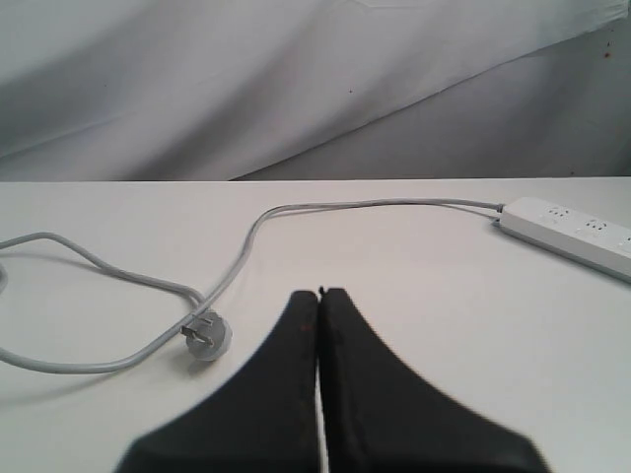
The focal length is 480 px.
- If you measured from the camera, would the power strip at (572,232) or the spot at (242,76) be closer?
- The power strip at (572,232)
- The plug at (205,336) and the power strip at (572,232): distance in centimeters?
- 40.9 cm
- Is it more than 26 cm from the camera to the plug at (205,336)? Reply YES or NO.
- YES
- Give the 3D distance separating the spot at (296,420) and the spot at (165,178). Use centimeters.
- 100.6 cm
